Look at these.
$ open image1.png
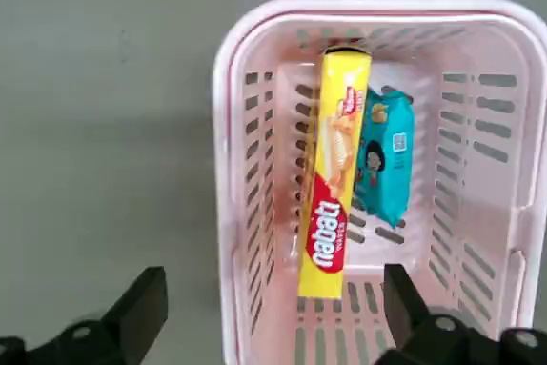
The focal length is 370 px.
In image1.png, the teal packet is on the right.
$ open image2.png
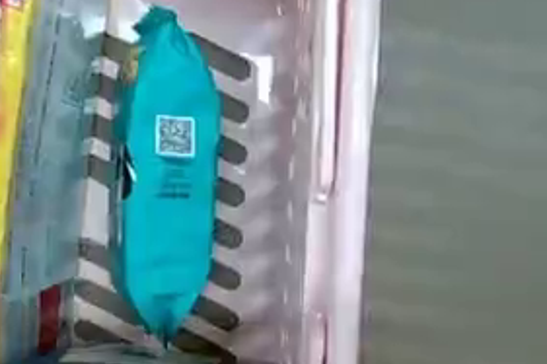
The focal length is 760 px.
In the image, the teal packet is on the left.
